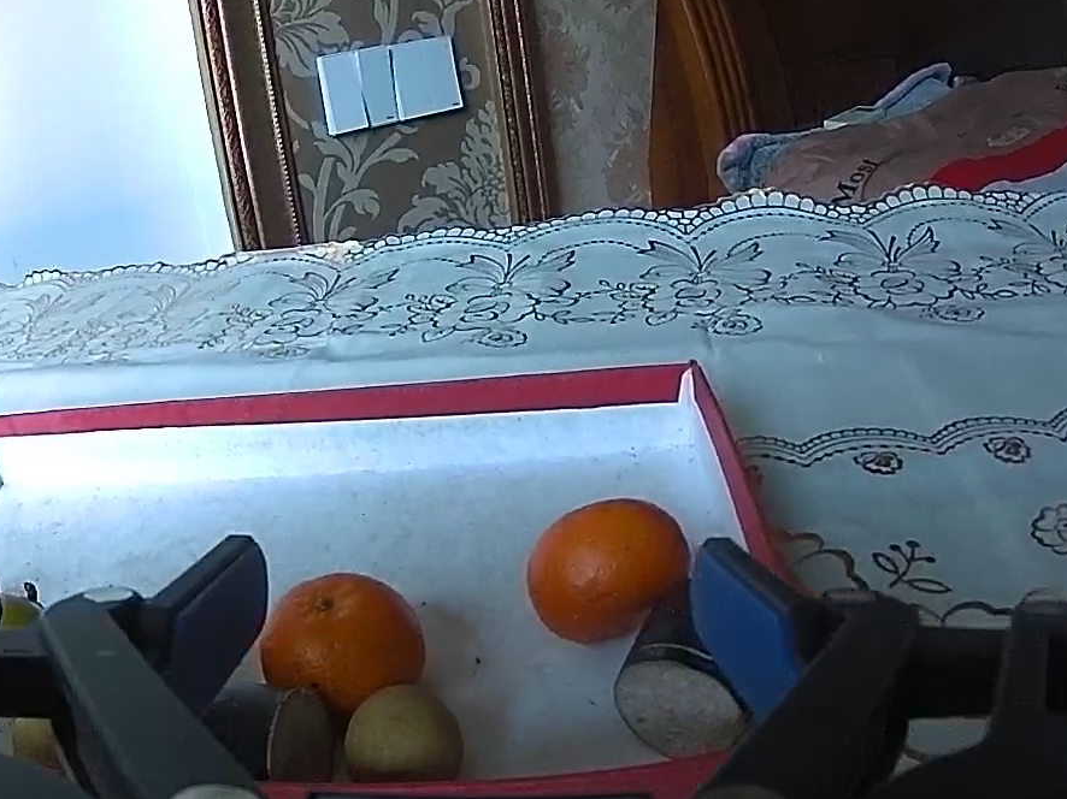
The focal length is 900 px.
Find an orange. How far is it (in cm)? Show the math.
Pixel: (601, 561)
Edge pixels: (546, 626), (658, 508)
Size in the image = √((658 - 546)² + (626 - 508)²) = 163 px
Actual size ≈ 4.4 cm
Depth = focal length × actual size / size in the image = 900 × 4.4 / 163 = 24.3 cm
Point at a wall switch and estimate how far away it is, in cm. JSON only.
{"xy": [420, 67], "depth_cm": 100.2}
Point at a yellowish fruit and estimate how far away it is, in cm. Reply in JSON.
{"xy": [400, 735], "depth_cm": 18.6}
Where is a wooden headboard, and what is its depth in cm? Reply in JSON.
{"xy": [795, 1], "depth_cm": 128.0}
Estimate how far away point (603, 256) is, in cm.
57.1
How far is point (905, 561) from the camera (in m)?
0.248
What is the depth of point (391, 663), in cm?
21.0
